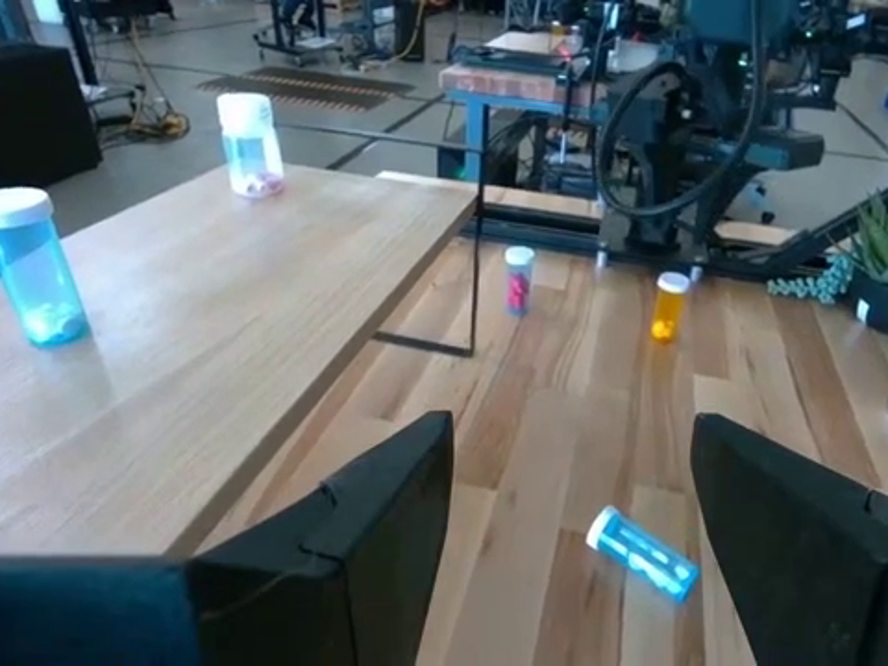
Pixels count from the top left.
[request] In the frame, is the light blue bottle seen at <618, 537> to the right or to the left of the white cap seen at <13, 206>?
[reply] Right.
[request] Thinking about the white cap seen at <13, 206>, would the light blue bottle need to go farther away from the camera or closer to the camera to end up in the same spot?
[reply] Closer.
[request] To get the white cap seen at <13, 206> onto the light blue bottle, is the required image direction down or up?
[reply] Down.
